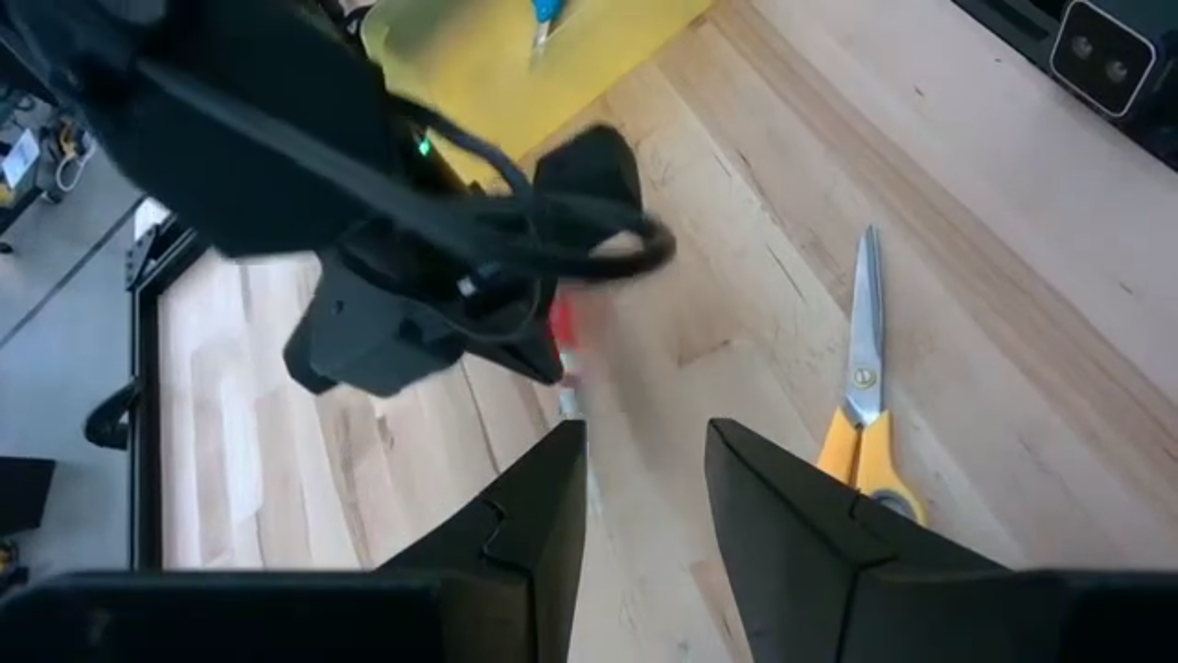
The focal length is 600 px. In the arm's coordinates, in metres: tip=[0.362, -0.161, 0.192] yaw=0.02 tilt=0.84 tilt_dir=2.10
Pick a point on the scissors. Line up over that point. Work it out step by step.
Scissors: pixel (856, 450)
Going straight down, the gripper lands at: (826, 513)
Gap right in the image ≈ 0.018 m
Gap up in the image ≈ 0.028 m
Image right, in the arm's axes = (cos(yaw), sin(yaw)) = (cos(0.02), sin(0.02)) = (1.000, 0.020)
Image up, in the arm's axes = (-sin(yaw), cos(yaw)) = (-0.020, 1.000)
Move = gap right × image right + gap up × image up = 0.018 × (1.000, 0.020) + 0.028 × (-0.020, 1.000) = (0.017, 0.028) m
New position = tip + move = (0.362, -0.161) + (0.017, 0.028) = (0.379, -0.133) m
Distance to move = √(0.017² + 0.028²) = 0.033 m
Already lined up (within 0.02 m)? 0.033 ≥ 0.02, so no
